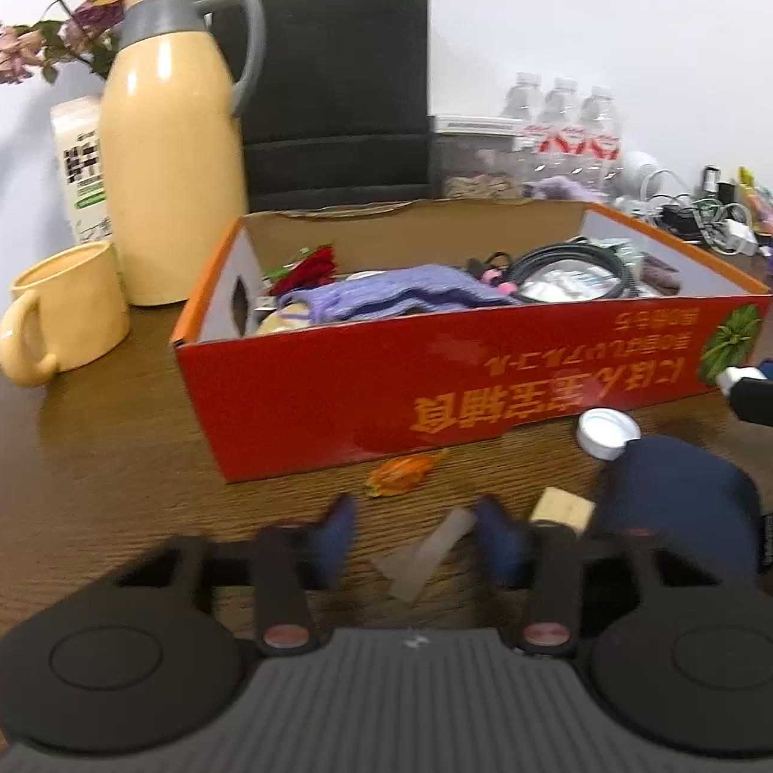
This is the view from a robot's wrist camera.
Along the image's horizontal, which way should someone push the yellow mug to move it toward the tan block near (561,509), left or right?
(A) left
(B) right
B
If the photo is flipped horizontally, on which side of the yellow thermos would the dark blue pouch appear: right or left?
(A) left
(B) right
A
Knock the orange dried flower near (401,473) into the yellow mug: which way does the yellow mug go on camera, left or right?
(A) left
(B) right
A
If a laser pointer's dot moved from the tan block near (561,509) to the dark blue pouch on a screen displaying this picture, would it travel left or right?
(A) right
(B) left
A
If the white cap near (606,431) were shoved to the right across the picture, would it head toward the edge or the middle?
(A) the edge
(B) the middle
A
If the tan block near (561,509) and the yellow thermos swapped places, would the tan block near (561,509) end up closer to the camera than it is now?
(A) yes
(B) no
B
